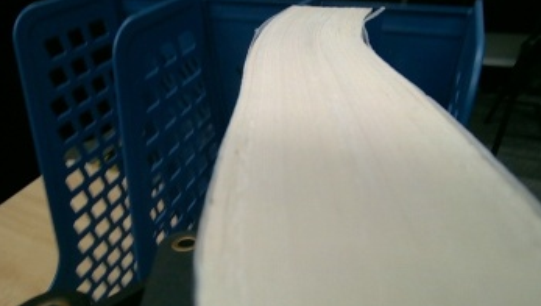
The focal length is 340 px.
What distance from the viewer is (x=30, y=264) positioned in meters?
0.40

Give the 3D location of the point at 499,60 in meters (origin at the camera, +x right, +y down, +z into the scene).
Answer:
(1.073, -0.434, 1.563)

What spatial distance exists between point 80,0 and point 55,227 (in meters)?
0.16

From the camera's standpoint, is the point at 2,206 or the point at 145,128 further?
the point at 2,206

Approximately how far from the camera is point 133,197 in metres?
0.20

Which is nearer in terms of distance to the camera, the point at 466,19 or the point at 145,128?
the point at 466,19

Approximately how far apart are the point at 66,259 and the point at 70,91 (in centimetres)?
13.2

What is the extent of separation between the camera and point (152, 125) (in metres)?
0.22

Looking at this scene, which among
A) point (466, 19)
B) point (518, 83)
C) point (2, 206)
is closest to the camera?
point (466, 19)

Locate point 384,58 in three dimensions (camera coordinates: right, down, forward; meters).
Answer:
(0.069, -0.057, 0.203)

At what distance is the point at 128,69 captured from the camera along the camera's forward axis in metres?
0.18

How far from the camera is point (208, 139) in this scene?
0.27 m

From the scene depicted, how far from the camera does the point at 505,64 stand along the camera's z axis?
5.119ft

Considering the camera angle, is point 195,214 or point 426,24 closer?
point 426,24

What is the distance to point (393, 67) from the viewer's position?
0.20 meters

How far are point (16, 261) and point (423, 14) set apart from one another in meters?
0.49

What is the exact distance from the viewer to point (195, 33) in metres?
0.23

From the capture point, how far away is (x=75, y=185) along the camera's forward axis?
1.666 ft

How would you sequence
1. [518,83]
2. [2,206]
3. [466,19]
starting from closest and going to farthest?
[466,19] < [2,206] < [518,83]

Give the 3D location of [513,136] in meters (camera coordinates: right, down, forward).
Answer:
(1.201, -0.081, 1.639)

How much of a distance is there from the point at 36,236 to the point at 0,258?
4.1cm

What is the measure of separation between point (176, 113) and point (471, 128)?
1755 mm

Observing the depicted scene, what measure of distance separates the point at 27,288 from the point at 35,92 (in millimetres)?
270
